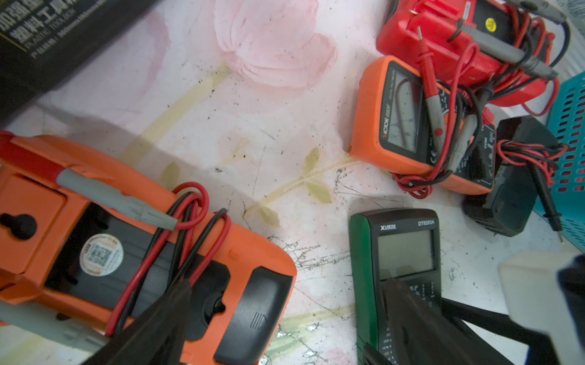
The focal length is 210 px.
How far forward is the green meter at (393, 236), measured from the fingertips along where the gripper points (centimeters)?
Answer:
about 7 cm
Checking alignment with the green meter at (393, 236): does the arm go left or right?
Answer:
right
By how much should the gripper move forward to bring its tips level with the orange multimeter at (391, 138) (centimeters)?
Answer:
about 9 cm
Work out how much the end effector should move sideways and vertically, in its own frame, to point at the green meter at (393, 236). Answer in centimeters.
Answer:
9 cm right and 4 cm down
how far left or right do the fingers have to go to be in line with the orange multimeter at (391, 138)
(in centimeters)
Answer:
8 cm right
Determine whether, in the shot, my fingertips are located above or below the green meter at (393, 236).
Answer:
below
